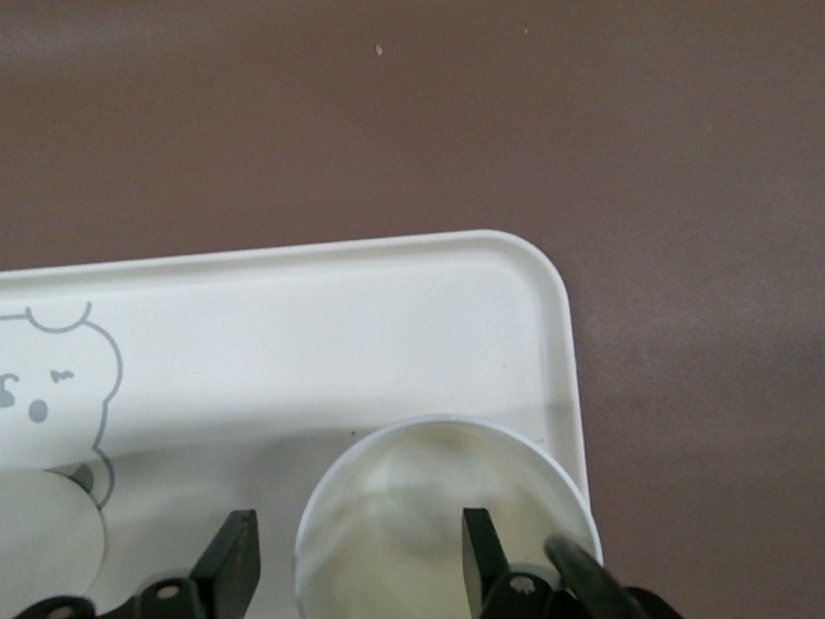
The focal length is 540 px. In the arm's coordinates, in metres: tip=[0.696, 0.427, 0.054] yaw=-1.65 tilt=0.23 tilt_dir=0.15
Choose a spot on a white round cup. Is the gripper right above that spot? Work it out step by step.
White round cup: pixel (379, 576)
Where the gripper would land: (369, 506)
Gap right in the image ≈ 0.004 m
Gap up in the image ≈ -0.024 m
Image right, in the arm's axes = (cos(yaw), sin(yaw)) = (cos(-1.65), sin(-1.65)) = (-0.079, -0.997)
Image up, in the arm's axes = (-sin(yaw), cos(yaw)) = (0.997, -0.079)
Move = gap right * image right + gap up * image up = 0.004 * (-0.079, -0.997) + (-0.024) * (0.997, -0.079) = (-0.024, -0.002) m
Target = tip + move = (0.696, 0.427) + (-0.024, -0.002) = (0.672, 0.425) m
Distance to move = sqrt((-0.024)^2 + (-0.002)^2) = 0.024 m
Lined up (within 0.02 m)? 0.024 >= 0.02, so no
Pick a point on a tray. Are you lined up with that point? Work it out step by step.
Tray: pixel (206, 382)
Where the gripper would land: (369, 506)
Gap right in the image ≈ -0.069 m
Gap up in the image ≈ 0.047 m
Image right, in the arm's axes = (cos(yaw), sin(yaw)) = (cos(-1.65), sin(-1.65)) = (-0.079, -0.997)
Image up, in the arm's axes = (-sin(yaw), cos(yaw)) = (0.997, -0.079)
Move = gap right * image right + gap up * image up = -0.069 * (-0.079, -0.997) + 0.047 * (0.997, -0.079) = (0.052, 0.065) m
Target = tip + move = (0.696, 0.427) + (0.052, 0.065) = (0.748, 0.492) m
Distance to move = sqrt(0.052^2 + 0.065^2) = 0.083 m
Lined up (within 0.02 m)? 0.083 >= 0.02, so no
